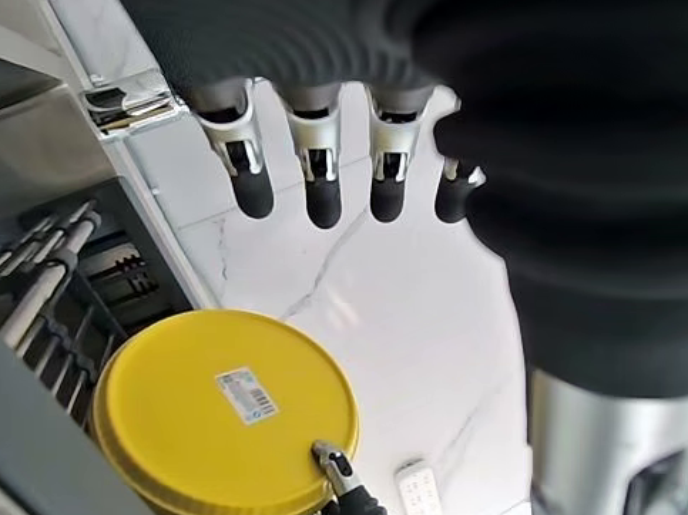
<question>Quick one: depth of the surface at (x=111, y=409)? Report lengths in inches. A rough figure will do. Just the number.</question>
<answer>11</answer>
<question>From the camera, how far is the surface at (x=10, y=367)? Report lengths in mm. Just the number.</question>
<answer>113</answer>
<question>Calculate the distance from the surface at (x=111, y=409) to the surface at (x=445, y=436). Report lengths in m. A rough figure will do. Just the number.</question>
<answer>0.70</answer>
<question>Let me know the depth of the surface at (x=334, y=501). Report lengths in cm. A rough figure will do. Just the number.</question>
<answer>28</answer>
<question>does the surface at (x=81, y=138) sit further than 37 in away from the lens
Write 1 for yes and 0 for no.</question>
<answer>0</answer>
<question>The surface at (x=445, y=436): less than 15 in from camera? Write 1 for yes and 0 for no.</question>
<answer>0</answer>
